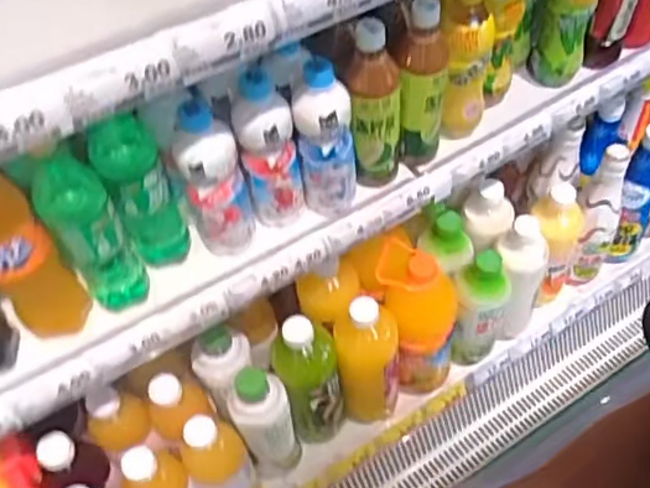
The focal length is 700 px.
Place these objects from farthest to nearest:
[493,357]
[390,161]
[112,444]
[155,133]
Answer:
[493,357]
[112,444]
[390,161]
[155,133]

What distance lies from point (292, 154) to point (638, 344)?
0.810 metres

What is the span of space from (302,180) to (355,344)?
0.916 feet

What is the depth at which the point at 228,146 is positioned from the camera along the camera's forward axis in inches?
28.17

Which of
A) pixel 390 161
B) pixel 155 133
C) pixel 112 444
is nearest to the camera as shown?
pixel 155 133

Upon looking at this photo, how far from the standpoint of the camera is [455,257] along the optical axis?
1.018 metres

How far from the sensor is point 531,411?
3.881 ft

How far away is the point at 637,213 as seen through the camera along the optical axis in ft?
3.699

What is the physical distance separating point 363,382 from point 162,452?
305 mm

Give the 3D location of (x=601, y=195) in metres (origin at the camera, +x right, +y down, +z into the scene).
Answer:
(0.422, -0.075, 1.047)

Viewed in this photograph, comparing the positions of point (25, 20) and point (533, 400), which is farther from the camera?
point (533, 400)

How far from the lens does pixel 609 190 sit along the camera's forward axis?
1.036 metres

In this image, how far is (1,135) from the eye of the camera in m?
0.538

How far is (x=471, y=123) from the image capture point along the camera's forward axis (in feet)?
2.901

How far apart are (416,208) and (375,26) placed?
0.824 ft

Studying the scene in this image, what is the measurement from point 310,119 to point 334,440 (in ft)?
1.869

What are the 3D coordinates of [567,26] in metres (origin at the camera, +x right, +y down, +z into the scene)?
(0.298, -0.265, 0.861)

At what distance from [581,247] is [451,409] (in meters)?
0.342

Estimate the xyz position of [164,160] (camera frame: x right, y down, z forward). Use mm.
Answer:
(-162, -83, 749)

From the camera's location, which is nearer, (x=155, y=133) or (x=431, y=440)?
(x=155, y=133)

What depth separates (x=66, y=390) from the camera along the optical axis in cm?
75.8

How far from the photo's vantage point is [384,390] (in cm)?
106.4

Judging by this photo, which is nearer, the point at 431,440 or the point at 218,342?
the point at 218,342
